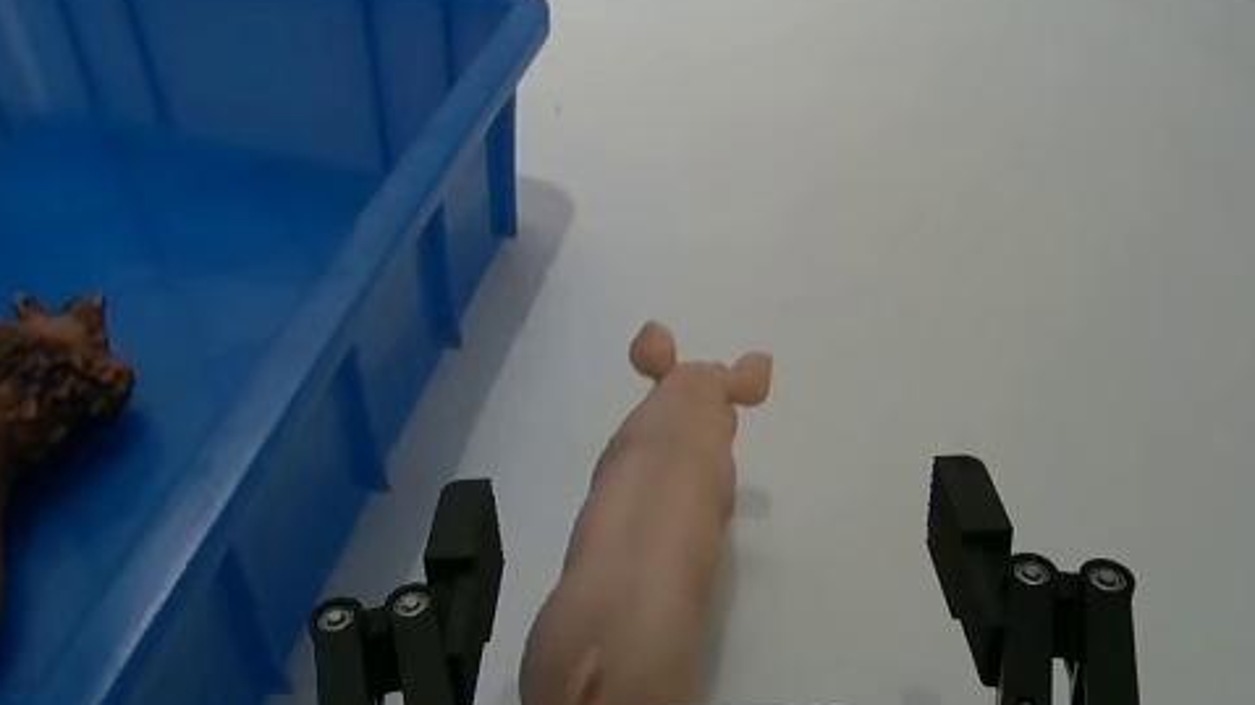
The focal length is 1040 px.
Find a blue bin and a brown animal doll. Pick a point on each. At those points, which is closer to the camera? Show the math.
Blue bin: pixel (244, 134), depth ≈ 32.5 cm
Brown animal doll: pixel (617, 646), depth ≈ 16.8 cm
Compare the depths: 16.8 < 32.5
Answer: brown animal doll
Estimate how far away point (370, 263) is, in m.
0.200
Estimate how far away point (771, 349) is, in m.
0.291
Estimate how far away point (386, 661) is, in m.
0.147
